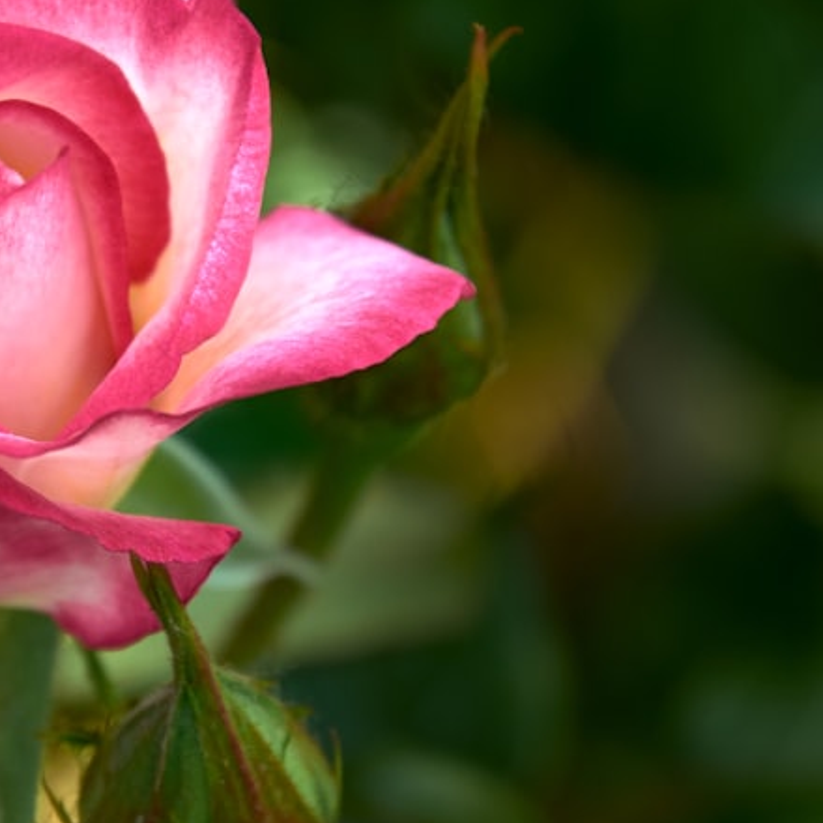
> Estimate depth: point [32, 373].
That's 23.1 cm.
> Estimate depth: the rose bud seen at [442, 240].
That's 24.9 cm.
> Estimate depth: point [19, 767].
That's 24.5 cm.
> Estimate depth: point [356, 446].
That's 27.3 cm.
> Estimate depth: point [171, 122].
That's 23.8 cm.
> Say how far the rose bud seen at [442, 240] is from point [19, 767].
About 5.5 cm apart.
